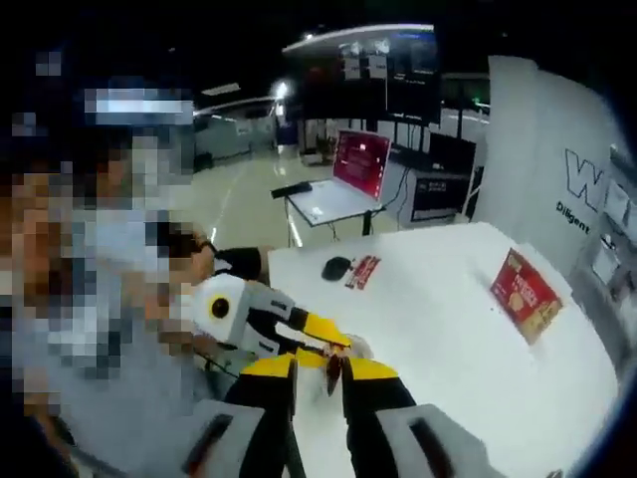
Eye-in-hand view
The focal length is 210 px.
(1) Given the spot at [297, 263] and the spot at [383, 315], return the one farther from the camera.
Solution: the spot at [297, 263]
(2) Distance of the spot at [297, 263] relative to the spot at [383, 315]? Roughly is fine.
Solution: 31 cm
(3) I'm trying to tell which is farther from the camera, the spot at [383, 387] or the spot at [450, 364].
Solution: the spot at [450, 364]
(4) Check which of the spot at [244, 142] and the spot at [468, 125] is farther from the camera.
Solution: the spot at [244, 142]
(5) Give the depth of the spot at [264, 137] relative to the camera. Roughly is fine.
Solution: 435 cm
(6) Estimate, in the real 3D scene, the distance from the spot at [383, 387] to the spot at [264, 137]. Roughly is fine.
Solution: 538 cm
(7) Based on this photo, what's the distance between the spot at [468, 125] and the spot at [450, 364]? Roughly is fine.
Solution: 384 cm
